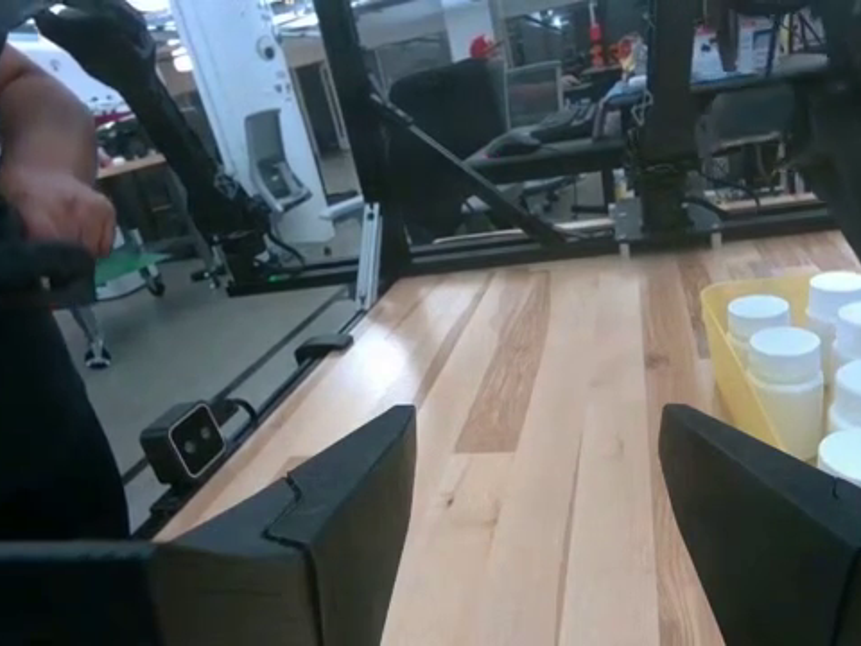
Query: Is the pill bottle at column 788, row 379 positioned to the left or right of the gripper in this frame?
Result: Right
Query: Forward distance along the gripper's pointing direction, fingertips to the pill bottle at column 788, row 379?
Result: 0.185 metres
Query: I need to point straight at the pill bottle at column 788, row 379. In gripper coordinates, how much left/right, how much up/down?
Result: 0.150 metres to the right, 0.080 metres down
